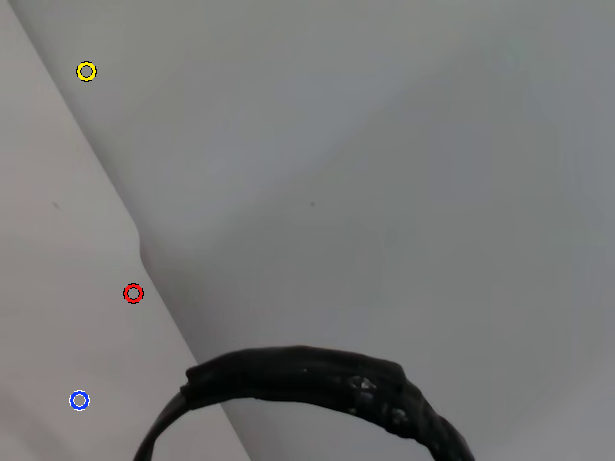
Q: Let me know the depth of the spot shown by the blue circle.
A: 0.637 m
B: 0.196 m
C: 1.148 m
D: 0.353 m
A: D: 0.353 m
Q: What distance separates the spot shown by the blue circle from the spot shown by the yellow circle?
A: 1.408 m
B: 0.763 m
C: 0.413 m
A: C: 0.413 m
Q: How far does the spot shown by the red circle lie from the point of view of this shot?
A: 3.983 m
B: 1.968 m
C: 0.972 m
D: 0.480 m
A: D: 0.480 m
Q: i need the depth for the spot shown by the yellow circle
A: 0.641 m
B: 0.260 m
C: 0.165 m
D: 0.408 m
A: A: 0.641 m
